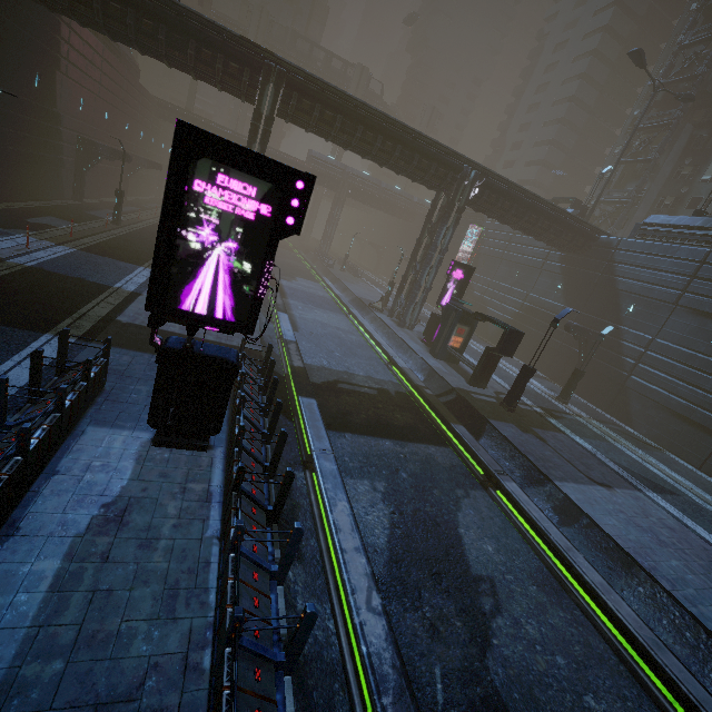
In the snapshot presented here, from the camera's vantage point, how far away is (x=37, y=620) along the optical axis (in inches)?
168

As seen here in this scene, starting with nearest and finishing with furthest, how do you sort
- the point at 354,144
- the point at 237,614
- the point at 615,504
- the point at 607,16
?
the point at 237,614 → the point at 615,504 → the point at 354,144 → the point at 607,16

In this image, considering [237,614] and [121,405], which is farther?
[121,405]

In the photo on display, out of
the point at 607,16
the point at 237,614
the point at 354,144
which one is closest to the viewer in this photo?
the point at 237,614

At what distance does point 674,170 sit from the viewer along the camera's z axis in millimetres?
38031

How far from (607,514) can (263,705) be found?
12.2m

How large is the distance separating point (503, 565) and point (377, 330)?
64.3 feet

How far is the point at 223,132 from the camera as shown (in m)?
48.0

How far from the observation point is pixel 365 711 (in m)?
5.32

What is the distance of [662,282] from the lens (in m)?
23.9

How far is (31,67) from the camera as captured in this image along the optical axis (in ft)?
68.4

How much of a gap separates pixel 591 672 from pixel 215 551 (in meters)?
8.16

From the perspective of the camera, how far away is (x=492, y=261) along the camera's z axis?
4022 cm

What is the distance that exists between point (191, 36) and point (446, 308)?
19.6 m

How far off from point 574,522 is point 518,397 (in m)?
7.14

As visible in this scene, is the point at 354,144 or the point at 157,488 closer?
the point at 157,488

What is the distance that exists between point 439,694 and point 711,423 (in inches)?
922

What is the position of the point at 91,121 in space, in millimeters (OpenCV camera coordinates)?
(-22045, -19539, 29703)

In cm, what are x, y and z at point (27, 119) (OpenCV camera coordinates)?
(-1957, -1407, 2119)

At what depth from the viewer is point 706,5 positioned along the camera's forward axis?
37250 millimetres

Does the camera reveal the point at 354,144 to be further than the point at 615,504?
Yes

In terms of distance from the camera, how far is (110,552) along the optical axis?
5.26 metres

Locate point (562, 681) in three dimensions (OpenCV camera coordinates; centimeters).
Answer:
(408, 644, 705)
